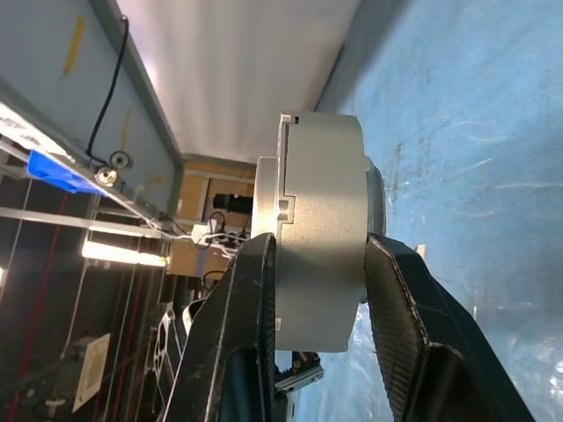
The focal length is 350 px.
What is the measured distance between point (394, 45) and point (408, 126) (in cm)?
14.7

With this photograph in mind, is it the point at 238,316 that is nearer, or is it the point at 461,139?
the point at 238,316

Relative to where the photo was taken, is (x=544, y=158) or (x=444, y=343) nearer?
(x=444, y=343)

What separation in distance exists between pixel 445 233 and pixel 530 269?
0.077 metres

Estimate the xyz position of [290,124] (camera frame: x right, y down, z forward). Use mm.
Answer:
(4, -28, 109)

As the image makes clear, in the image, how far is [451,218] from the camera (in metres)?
0.230

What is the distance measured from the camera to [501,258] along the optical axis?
0.177m

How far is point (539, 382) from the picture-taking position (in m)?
0.148

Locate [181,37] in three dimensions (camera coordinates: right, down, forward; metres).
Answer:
(-0.218, -0.396, 0.768)

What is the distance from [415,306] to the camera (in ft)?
0.216

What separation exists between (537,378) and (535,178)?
9.1 cm

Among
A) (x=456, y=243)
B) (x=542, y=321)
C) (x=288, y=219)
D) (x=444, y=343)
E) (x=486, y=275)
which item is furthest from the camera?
(x=456, y=243)

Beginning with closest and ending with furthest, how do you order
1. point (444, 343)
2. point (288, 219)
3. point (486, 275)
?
point (444, 343)
point (288, 219)
point (486, 275)

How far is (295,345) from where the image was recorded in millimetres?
108

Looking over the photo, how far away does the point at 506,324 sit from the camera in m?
0.167

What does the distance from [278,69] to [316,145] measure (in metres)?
0.828

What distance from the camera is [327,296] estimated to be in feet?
0.322

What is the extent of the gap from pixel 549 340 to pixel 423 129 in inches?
7.82

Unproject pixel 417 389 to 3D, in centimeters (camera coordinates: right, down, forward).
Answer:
(2.6, 3.3, 6.3)

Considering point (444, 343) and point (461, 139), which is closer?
point (444, 343)

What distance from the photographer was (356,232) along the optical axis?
0.094 metres

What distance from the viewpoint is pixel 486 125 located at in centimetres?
21.5
